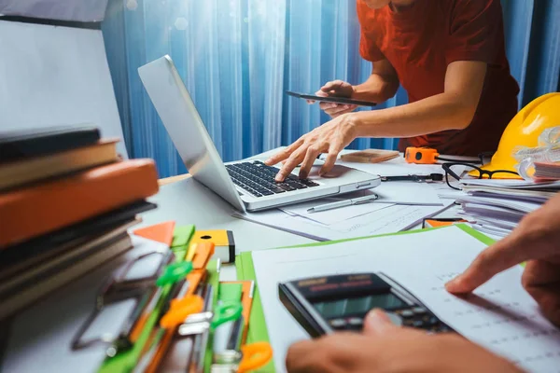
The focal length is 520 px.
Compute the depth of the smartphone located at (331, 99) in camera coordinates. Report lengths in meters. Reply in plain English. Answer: The depth is 0.973 meters.
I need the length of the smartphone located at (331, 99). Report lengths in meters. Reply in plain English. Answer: Around 0.170 meters, longest side.
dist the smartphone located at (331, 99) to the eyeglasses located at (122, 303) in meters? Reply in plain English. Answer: ~0.682 meters
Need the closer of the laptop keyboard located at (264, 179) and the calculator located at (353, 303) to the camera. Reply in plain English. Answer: That would be the calculator.
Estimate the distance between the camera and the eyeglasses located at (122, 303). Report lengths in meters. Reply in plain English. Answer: The camera is 0.371 meters from the eyeglasses located at (122, 303).
